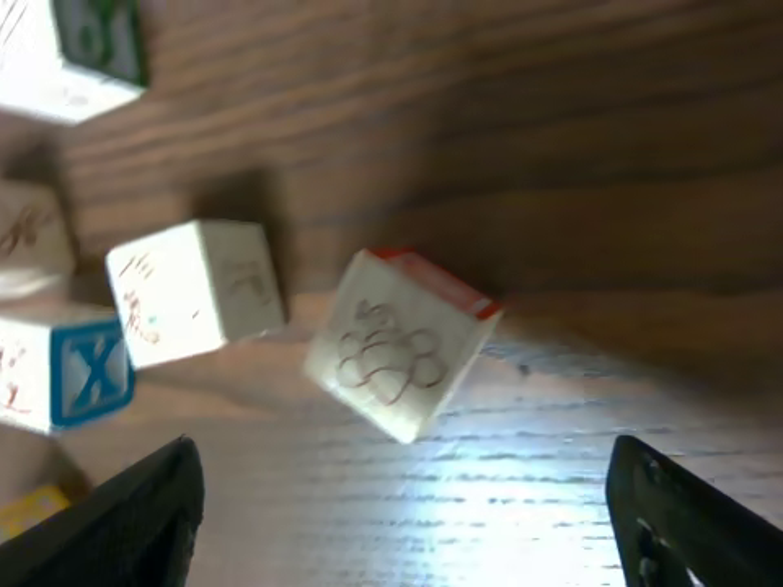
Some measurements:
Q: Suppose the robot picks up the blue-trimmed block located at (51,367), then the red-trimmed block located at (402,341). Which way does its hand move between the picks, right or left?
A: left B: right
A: B
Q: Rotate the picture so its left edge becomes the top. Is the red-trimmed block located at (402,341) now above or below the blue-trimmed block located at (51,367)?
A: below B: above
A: A
